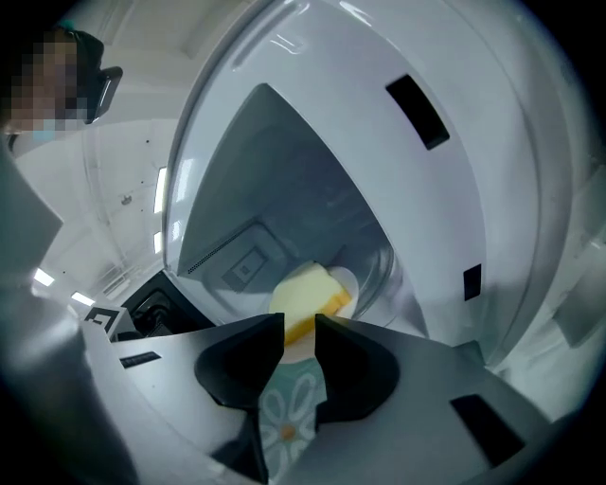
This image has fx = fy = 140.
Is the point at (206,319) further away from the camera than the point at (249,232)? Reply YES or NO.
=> NO
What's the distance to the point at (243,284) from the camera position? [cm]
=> 30.5 centimeters
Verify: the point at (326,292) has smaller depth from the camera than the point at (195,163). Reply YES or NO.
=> NO
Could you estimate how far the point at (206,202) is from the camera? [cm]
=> 9.9 centimeters
